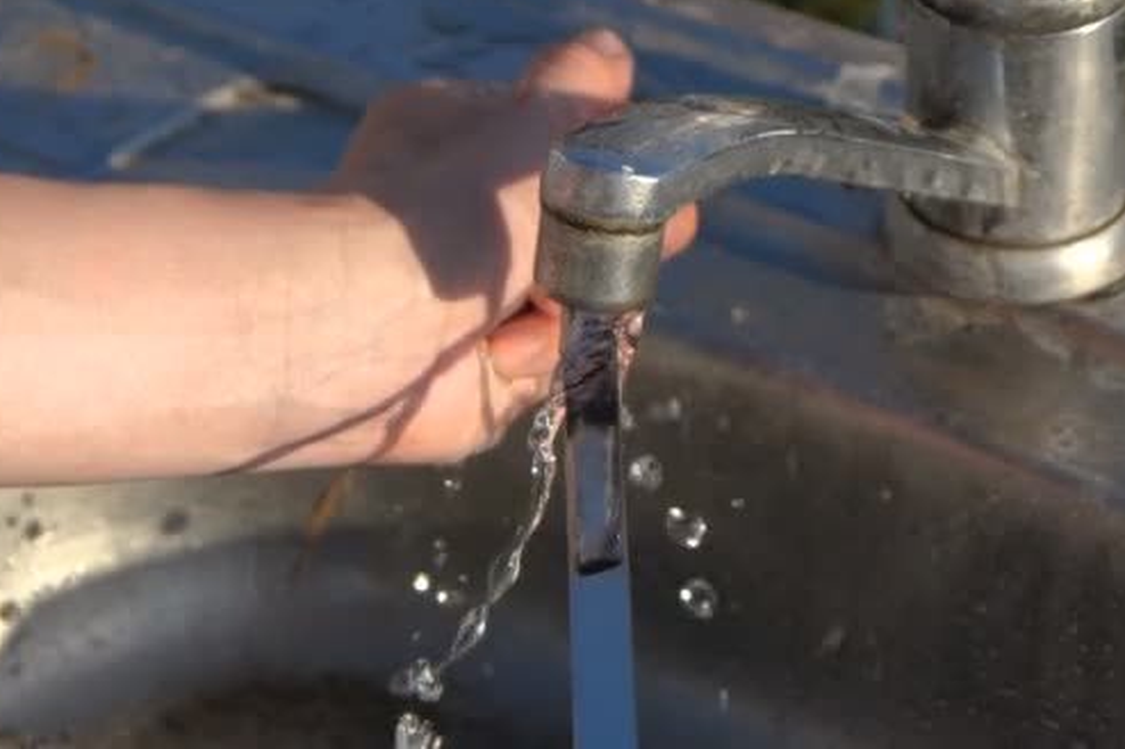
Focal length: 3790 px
Work out how far the metal pipe located at <718, 155> is from the camera's viewpoint. [centimeters] A rough figure will do. Number only.
87

what is distance of the spot at <518, 174> to the camera
[centimeters] A rough figure will do. Number only.
98

How far away does the spot at <411, 146> sit from the point where this was shot, in centimeters? A rough figure will do. Number only.
101

what depth is the spot at <477, 155> at
[centimeters] A rough figure will do. Number only.
99

the depth at the spot at <449, 583>, in centimeters? A rough figure will do. Number only.
108

